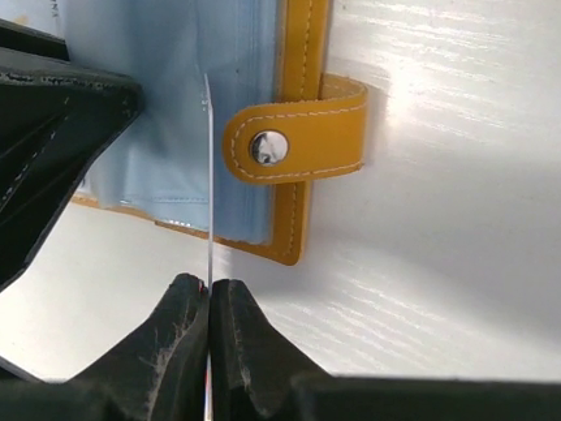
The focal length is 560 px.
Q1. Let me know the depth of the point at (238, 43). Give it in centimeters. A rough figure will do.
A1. About 16cm from the camera.

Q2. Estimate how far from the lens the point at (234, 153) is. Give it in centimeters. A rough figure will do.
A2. Estimated at 14cm.

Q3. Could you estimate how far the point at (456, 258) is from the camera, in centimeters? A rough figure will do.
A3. I'd say 16cm.

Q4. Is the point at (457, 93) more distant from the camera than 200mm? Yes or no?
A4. no

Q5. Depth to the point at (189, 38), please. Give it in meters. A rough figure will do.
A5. I'd estimate 0.16m.

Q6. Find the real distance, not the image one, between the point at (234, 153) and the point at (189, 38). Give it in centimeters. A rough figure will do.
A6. Around 4cm.

